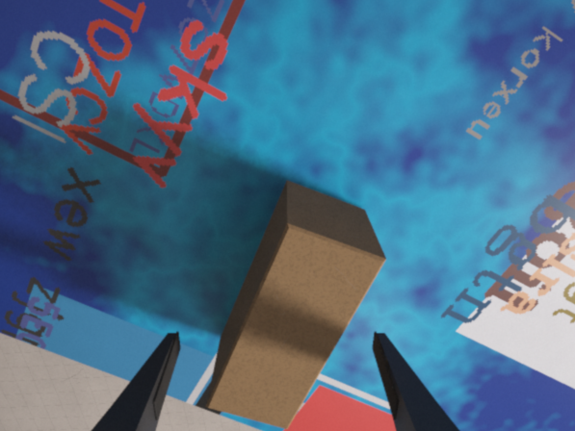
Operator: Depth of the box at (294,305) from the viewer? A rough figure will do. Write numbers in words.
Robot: One hundred twenty-seven millimetres.
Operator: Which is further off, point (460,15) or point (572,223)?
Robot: Point (572,223).
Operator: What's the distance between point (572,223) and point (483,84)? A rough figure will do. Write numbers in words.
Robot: Sixty-seven millimetres.
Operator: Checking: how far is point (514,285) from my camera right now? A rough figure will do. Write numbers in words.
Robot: One hundred sixty-nine millimetres.
